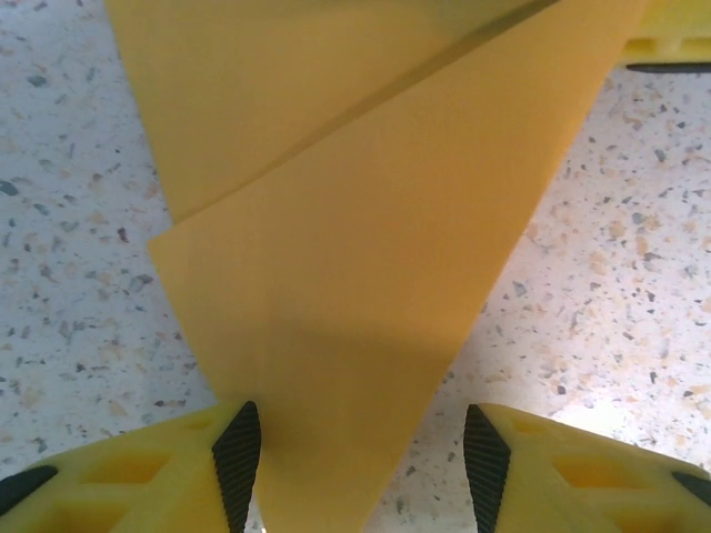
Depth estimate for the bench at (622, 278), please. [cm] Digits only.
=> 10.2
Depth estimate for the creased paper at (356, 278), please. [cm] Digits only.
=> 9.9
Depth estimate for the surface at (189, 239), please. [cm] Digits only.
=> 10.0
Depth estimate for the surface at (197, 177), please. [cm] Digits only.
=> 10.1
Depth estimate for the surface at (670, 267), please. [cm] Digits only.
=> 10.2
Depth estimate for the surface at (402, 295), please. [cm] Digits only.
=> 9.9
